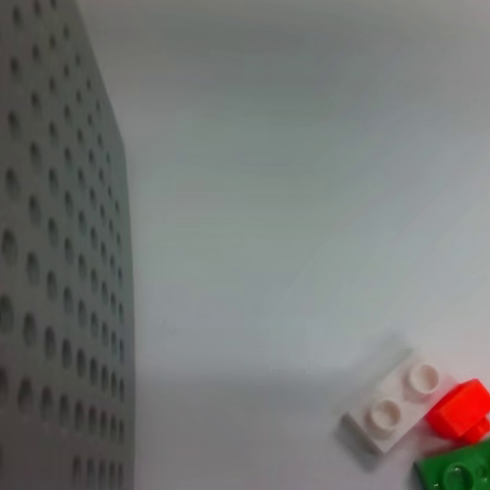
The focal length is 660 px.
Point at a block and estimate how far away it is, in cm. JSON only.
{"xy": [390, 409], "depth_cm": 18.9}
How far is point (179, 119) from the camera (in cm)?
23.4
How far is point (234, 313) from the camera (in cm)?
21.0
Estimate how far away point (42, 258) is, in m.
0.107
